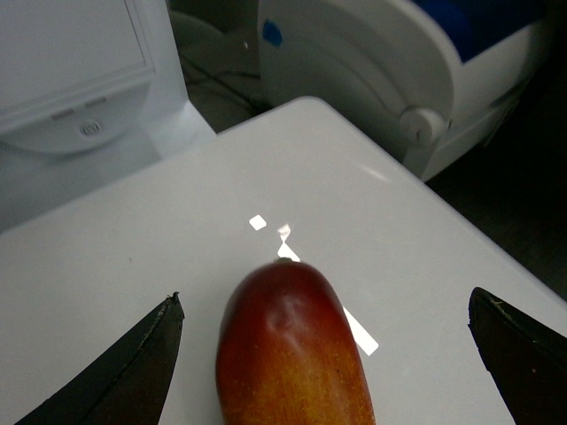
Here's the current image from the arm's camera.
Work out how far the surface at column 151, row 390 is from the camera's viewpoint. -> 8.2 cm
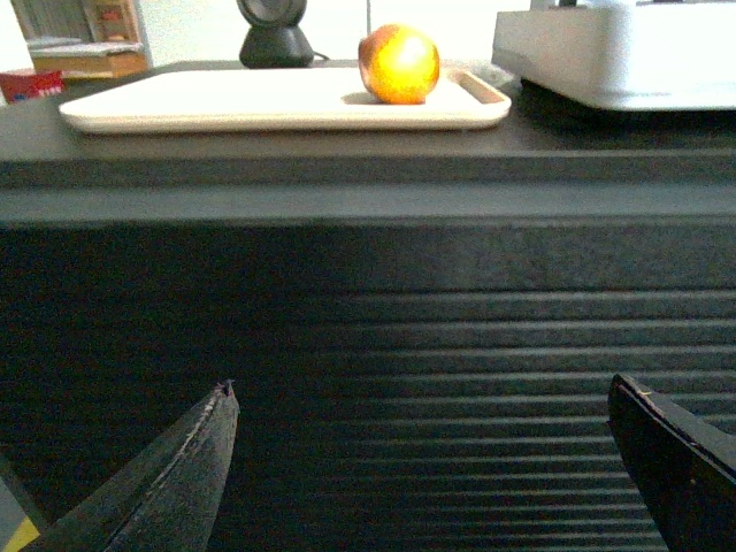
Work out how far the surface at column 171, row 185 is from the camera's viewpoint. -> 27.1 cm
